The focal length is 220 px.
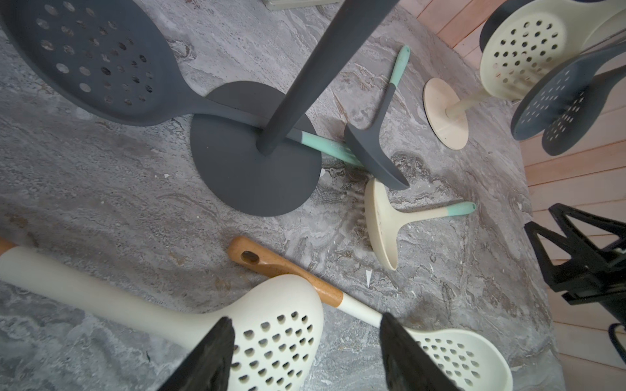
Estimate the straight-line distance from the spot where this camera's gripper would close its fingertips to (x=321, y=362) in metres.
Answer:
0.16

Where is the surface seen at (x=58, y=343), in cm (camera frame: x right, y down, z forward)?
(-15.8, 8.5, 13.8)

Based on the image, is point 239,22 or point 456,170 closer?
point 239,22

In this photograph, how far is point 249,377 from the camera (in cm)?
15.0

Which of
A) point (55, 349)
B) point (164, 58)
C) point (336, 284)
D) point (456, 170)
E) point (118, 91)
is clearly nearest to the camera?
point (55, 349)

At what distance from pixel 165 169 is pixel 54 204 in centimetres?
6.9

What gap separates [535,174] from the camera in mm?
593

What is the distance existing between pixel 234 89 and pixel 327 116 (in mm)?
117

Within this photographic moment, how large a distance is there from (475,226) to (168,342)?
0.48 m

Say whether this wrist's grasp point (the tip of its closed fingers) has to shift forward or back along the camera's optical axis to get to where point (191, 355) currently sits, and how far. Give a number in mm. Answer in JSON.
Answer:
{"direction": "back", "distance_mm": 27}

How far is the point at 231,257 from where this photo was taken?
0.19 meters

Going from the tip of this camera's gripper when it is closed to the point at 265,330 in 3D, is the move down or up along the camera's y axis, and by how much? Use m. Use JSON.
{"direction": "down", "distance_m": 0.038}

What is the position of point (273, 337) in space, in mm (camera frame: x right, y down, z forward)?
(-26, 97, 164)

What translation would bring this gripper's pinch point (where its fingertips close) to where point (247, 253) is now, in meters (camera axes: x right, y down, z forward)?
(-0.053, -0.006, 0.099)

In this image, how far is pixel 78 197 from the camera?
6.16 inches

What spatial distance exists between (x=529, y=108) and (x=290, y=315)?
14.36 inches

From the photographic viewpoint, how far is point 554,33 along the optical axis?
26.5 centimetres

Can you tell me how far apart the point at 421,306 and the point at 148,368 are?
0.30m

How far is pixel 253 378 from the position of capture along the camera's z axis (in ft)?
0.49

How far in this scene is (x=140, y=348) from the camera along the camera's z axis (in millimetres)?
156

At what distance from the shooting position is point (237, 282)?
0.20 m

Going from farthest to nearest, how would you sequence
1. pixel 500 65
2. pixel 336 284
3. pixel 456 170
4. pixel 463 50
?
1. pixel 463 50
2. pixel 456 170
3. pixel 500 65
4. pixel 336 284

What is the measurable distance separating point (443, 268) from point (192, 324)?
1.121ft

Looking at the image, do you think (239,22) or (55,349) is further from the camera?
(239,22)

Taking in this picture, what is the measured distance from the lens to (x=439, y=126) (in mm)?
400

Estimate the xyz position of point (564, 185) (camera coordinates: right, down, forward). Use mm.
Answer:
(641, -34, 545)

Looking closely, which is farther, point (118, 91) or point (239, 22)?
point (239, 22)
